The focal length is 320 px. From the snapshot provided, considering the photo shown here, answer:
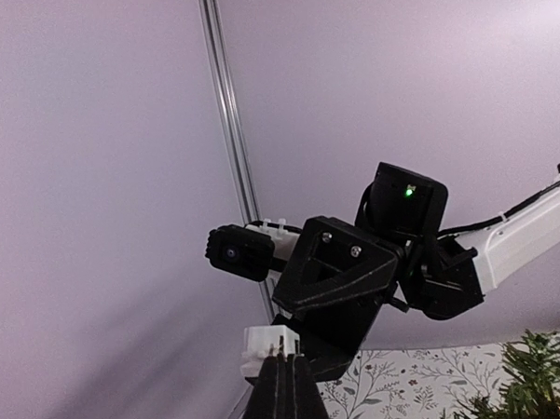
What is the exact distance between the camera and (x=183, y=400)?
45.2cm

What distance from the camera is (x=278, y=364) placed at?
0.277ft

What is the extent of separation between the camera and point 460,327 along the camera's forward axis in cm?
61.2

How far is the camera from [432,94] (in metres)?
0.522

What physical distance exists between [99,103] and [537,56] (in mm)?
759

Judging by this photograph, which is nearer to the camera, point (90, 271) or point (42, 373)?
point (42, 373)

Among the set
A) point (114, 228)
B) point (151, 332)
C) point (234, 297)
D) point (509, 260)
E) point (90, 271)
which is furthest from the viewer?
point (234, 297)

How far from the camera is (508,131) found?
0.485 metres

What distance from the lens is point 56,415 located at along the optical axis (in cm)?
25.3

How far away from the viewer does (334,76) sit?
579mm

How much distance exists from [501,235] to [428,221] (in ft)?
0.275

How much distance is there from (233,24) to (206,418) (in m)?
0.804

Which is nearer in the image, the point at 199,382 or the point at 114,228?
the point at 114,228

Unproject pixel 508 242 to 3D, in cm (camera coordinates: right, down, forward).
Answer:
(21.8, 3.2, 24.9)

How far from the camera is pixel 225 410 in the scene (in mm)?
544

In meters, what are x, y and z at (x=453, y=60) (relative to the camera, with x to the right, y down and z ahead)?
(0.324, -0.280, 0.489)

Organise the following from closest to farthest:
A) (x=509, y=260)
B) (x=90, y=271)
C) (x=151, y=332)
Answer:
(x=509, y=260)
(x=90, y=271)
(x=151, y=332)

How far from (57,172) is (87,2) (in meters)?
0.259

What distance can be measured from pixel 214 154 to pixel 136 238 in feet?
0.865

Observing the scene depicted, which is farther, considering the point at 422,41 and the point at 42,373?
the point at 422,41

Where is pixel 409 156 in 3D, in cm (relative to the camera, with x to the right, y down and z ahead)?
(24.9, -10.1, 57.0)

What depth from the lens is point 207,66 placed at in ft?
2.028

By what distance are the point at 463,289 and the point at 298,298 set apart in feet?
0.635
